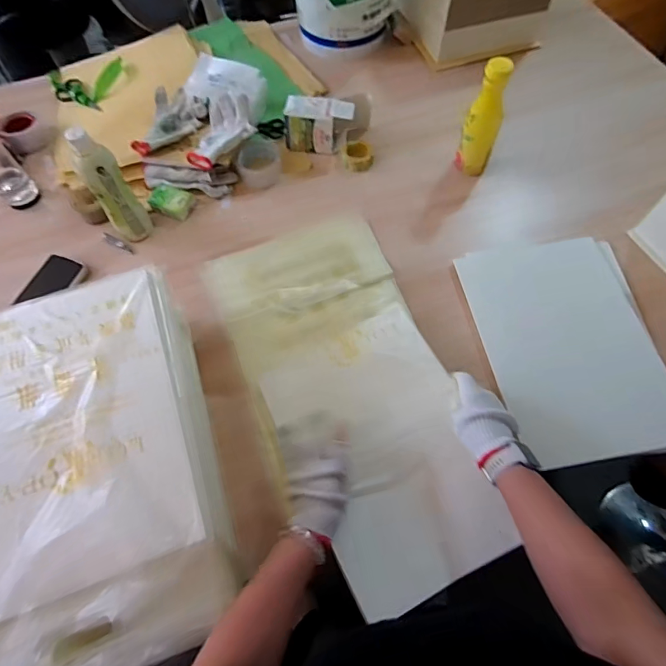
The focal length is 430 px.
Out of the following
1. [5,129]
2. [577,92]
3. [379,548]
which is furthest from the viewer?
[577,92]

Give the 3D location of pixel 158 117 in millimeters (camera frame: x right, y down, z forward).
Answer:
(-361, -446, 898)

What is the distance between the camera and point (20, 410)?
529 millimetres

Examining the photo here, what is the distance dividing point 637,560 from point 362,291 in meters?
1.199

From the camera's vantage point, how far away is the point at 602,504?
135.1cm

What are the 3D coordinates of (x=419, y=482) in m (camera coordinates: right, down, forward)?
(0.118, 0.204, 0.594)

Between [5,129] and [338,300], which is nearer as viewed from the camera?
[338,300]

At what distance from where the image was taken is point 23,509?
481mm

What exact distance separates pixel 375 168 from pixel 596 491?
120.2 cm

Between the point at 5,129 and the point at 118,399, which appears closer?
the point at 118,399

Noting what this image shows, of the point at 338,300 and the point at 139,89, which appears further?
the point at 139,89

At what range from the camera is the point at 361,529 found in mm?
559

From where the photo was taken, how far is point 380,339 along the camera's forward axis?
25.71 inches

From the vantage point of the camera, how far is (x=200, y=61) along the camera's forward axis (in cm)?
87.0

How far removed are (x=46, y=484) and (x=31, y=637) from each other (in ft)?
0.479

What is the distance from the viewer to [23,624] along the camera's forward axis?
1.395 ft

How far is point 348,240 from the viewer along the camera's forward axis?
0.718 meters

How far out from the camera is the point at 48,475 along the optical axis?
0.495 metres

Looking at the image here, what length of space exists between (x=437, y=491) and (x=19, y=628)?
0.485 meters

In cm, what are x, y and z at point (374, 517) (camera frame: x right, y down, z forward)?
(5.5, 24.2, 56.7)

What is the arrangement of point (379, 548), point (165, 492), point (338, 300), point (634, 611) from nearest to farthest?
1. point (634, 611)
2. point (165, 492)
3. point (379, 548)
4. point (338, 300)

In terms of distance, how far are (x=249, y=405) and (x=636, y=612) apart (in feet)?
1.672

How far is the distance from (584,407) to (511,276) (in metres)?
0.262
